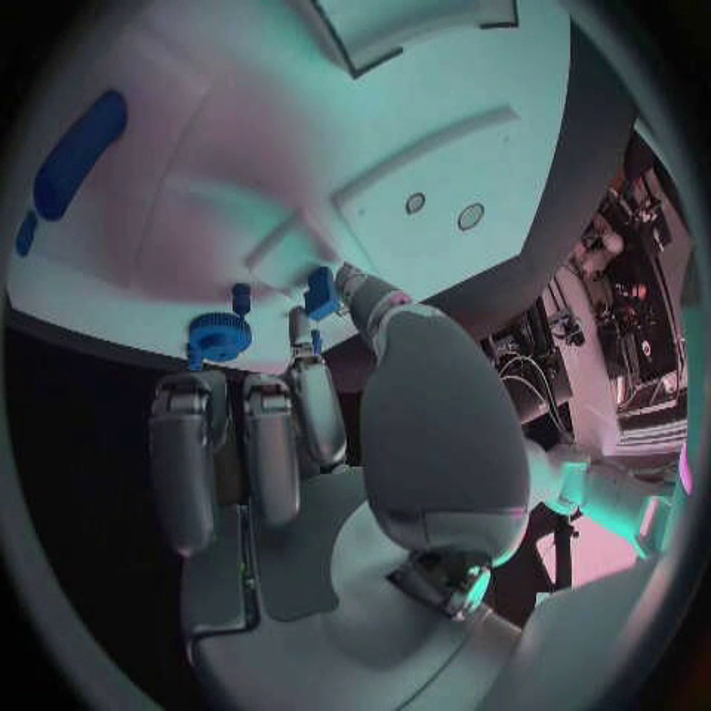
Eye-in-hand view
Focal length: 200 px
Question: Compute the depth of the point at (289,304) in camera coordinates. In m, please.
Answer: 0.169m

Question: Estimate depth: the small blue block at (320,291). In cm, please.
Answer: 12.8cm

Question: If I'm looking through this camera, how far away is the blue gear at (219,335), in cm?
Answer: 15.7cm

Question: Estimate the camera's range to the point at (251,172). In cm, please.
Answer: 7.2cm

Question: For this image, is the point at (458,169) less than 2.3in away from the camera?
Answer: no

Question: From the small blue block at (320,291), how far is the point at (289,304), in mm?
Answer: 53mm

